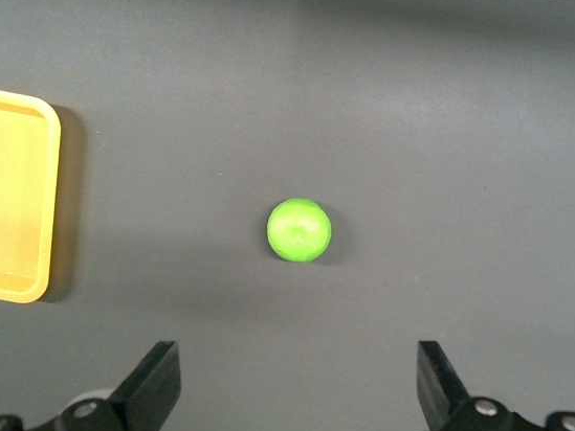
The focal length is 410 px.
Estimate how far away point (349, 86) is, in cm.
49.9
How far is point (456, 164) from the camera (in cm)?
51.0
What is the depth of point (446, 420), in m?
0.112
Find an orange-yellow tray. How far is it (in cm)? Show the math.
Pixel: (19, 127)
Endpoints: (19, 95), (19, 301)
Size in pixels = 301 - 95 = 206 px
Actual size ≈ 26.2 cm
Depth = focal length · actual size / size in pixels = 410 · 26.2 / 206 = 52.1 cm
